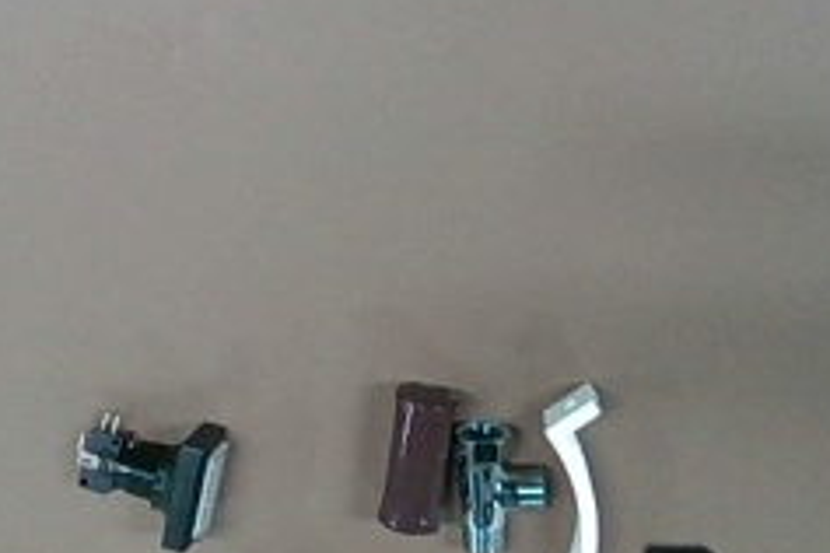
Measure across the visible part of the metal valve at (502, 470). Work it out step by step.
True size ≈ 5.5 cm
Edge pixels: (502, 425), (502, 547)
Apparent size = 547 − 425 = 122 px
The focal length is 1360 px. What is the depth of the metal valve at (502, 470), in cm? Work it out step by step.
Depth = focal length × true size / apparent size = 1360 × 5.5 / 122 = 61.3 cm
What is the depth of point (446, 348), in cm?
61.4
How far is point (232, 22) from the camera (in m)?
0.60
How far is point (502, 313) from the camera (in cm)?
61.1
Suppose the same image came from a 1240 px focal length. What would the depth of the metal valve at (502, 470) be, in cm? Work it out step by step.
Depth = focal length × true size / apparent size = 1240 × 5.5 / 122 = 55.9 cm
